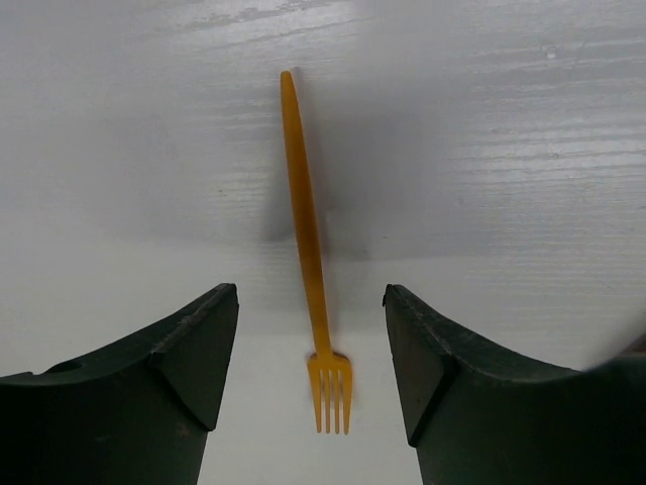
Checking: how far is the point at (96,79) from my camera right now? Approx. 138 millimeters.
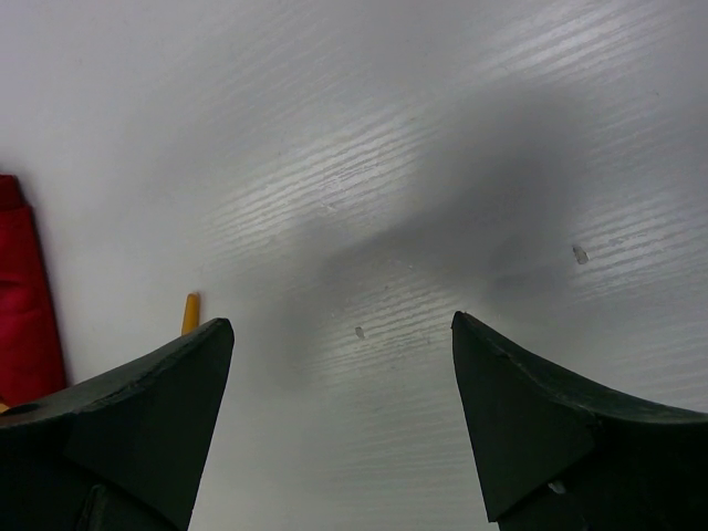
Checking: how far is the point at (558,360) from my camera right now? Approx. 162 millimeters.
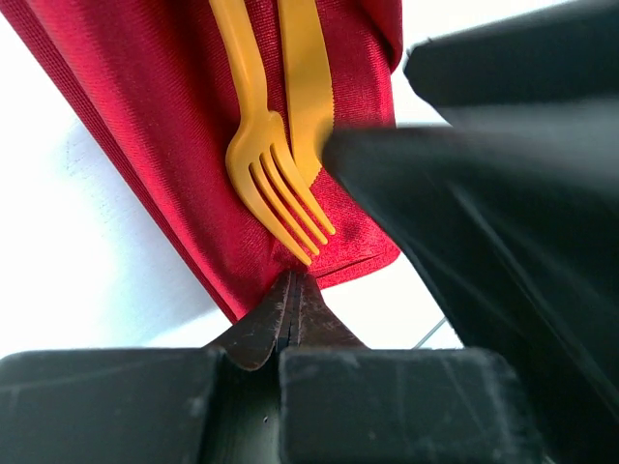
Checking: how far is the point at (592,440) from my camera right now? Approx. 67 millimeters.
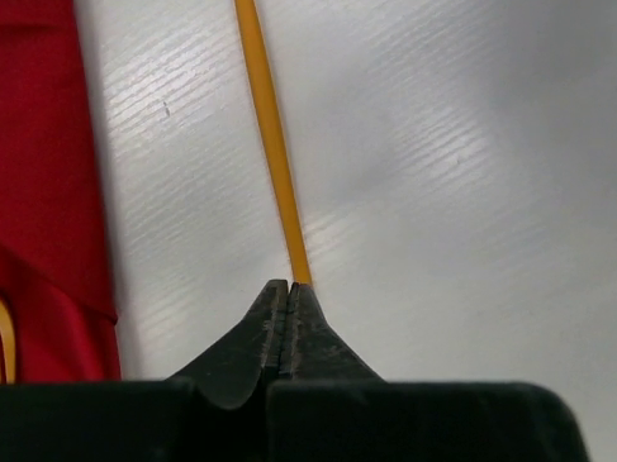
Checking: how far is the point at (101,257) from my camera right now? Approx. 195 millimeters.
